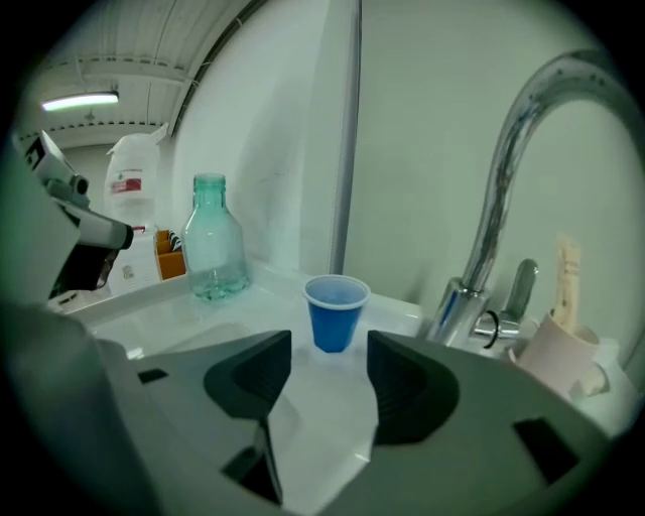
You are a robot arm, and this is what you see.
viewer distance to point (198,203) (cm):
22.8
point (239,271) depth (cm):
28.5
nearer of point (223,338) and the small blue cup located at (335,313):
small blue cup located at (335,313)
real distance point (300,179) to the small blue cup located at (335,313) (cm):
23.3
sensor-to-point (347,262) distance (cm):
38.6
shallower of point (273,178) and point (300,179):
point (300,179)
